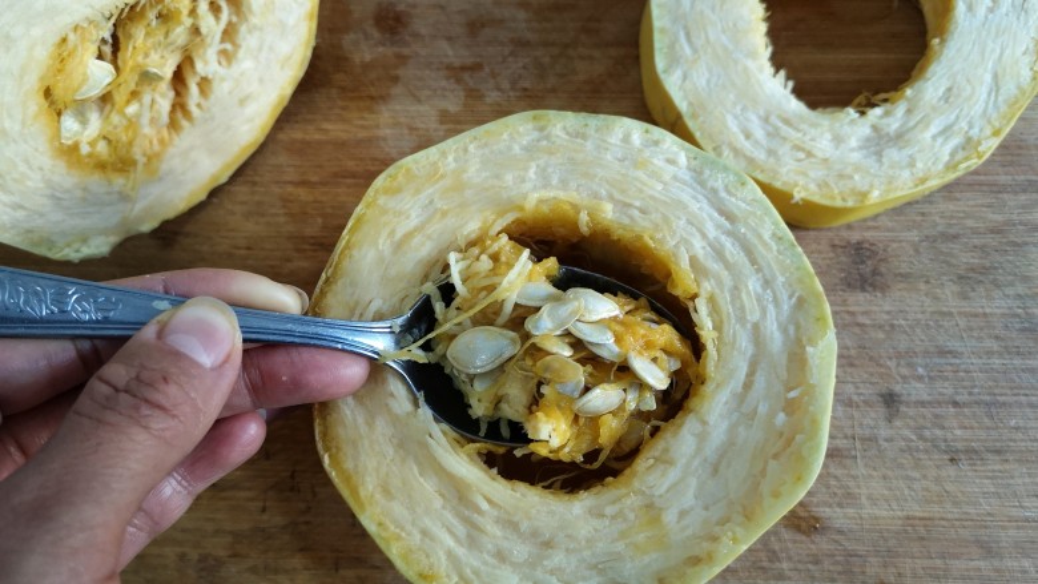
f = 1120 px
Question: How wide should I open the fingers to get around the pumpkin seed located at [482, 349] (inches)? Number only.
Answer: 0.4

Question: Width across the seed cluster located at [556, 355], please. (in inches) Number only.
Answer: 1.3

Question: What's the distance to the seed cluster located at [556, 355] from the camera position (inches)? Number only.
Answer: 9.4

